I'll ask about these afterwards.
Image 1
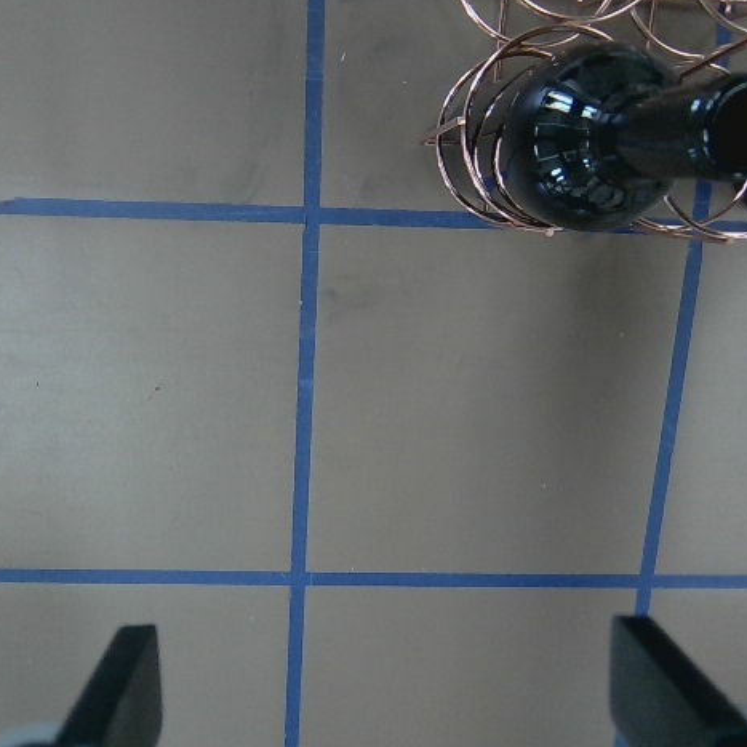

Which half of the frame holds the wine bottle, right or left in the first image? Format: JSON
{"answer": "right"}
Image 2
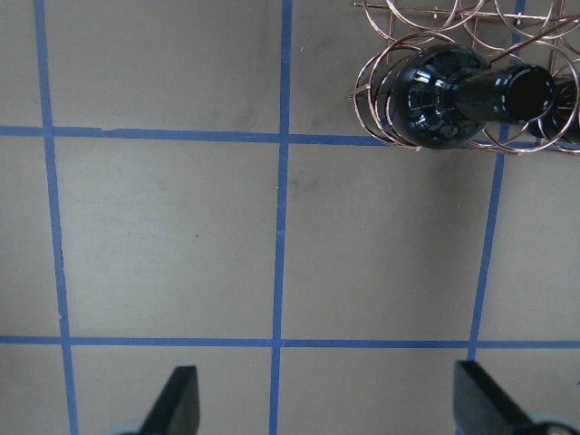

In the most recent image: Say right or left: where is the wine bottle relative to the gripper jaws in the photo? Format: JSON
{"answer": "right"}
